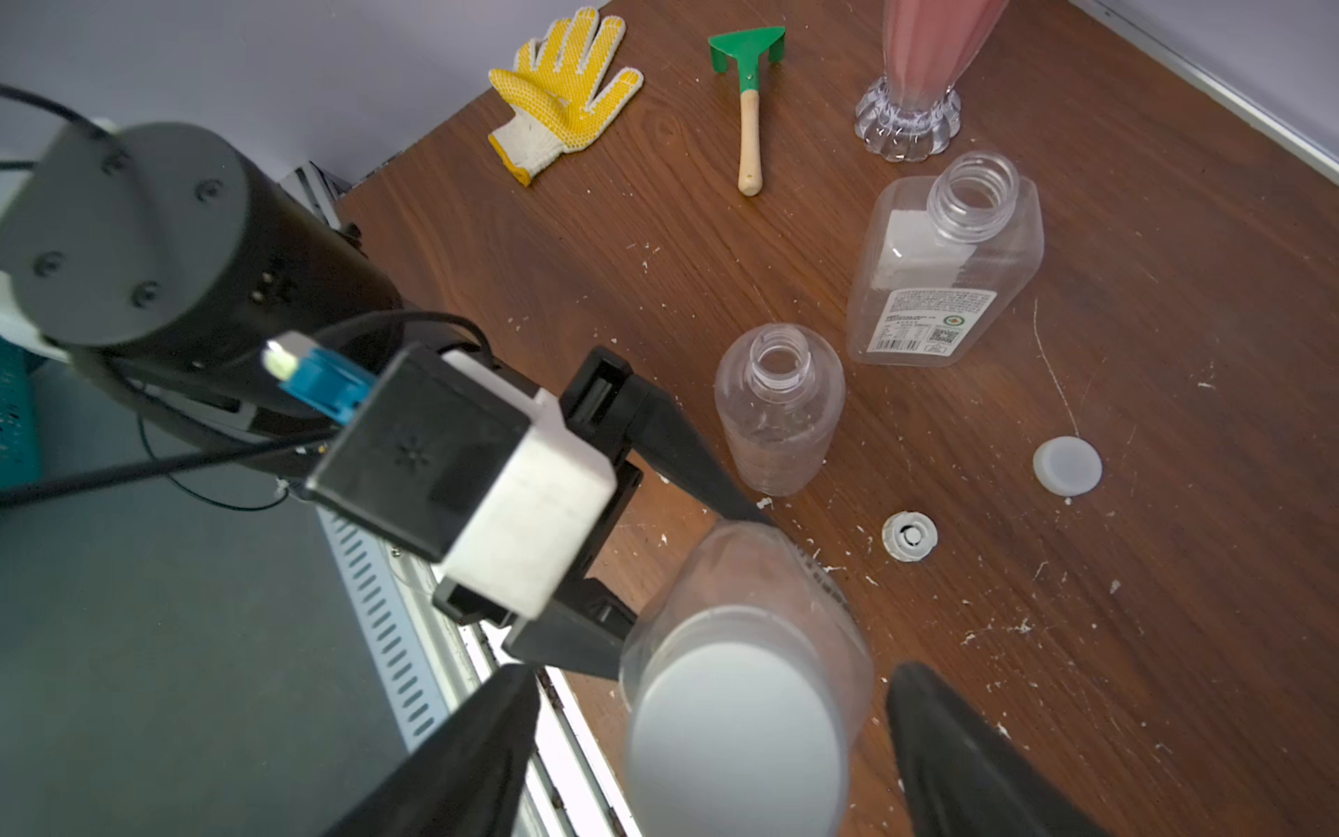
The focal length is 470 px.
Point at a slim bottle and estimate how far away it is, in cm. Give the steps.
Pixel: (778, 413)
Edges: (714, 387), (836, 427)
Size in the image = √((836 − 714)² + (427 − 387)²) = 128 px
Physical size ≈ 7.1 cm
Depth = focal length × physical size ÷ size in the image = 470 × 7.1 ÷ 128 = 26.1 cm
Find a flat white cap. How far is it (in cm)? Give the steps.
Pixel: (1065, 466)
Edges: (1036, 476), (1099, 455)
Size in the image = √((1099 − 1036)² + (476 − 455)²) = 66 px
Physical size ≈ 4.8 cm
Depth = focal length × physical size ÷ size in the image = 470 × 4.8 ÷ 66 = 34.2 cm
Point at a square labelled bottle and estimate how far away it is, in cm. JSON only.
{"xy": [942, 267], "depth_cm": 26.7}
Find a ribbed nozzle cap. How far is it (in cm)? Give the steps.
Pixel: (909, 536)
Edges: (881, 537), (938, 537)
Size in the image = 938 − 881 = 57 px
Physical size ≈ 3.9 cm
Depth = focal length × physical size ÷ size in the image = 470 × 3.9 ÷ 57 = 32.2 cm
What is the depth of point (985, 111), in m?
0.44
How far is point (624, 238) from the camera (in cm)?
45.2
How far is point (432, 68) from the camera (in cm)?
53.0
